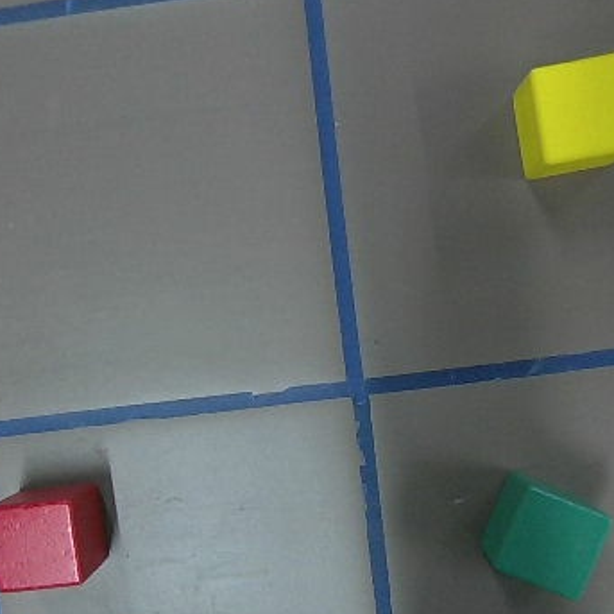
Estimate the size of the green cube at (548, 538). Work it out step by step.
True size ~ 6.0 cm
Edge pixels: (493, 515), (596, 559)
Size in pixels = sqrt((596 - 493)**2 + (559 - 515)**2) = 112 px
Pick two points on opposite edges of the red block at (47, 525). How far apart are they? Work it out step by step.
True size ~ 5.4 cm
Edge pixels: (43, 490), (55, 586)
Size in pixels = sqrt((55 - 43)**2 + (586 - 490)**2) = 97 px
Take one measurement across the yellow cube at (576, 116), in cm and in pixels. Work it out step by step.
True size ~ 5.4 cm
Edge pixels: (566, 63), (586, 169)
Size in pixels = sqrt((586 - 566)**2 + (169 - 63)**2) = 108 px
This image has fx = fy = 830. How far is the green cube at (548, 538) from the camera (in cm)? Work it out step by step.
Distance = focal length * true size / size in pixels = 830 * 6.0 / 112 = 44.5 cm
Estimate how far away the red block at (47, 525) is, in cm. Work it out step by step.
Distance = focal length * true size / size in pixels = 830 * 5.4 / 97 = 46.2 cm
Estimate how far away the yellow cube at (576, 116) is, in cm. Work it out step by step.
Distance = focal length * true size / size in pixels = 830 * 5.4 / 108 = 41.5 cm
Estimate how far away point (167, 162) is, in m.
0.482
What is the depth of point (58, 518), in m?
0.456
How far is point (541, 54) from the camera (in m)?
0.467
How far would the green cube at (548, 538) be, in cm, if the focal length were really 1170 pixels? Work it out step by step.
Distance = focal length * true size / size in pixels = 1170 * 6.0 / 112 = 62.7 cm
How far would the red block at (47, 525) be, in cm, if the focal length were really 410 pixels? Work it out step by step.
Distance = focal length * true size / size in pixels = 410 * 5.4 / 97 = 22.8 cm
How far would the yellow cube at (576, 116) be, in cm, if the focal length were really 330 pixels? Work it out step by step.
Distance = focal length * true size / size in pixels = 330 * 5.4 / 108 = 16.5 cm
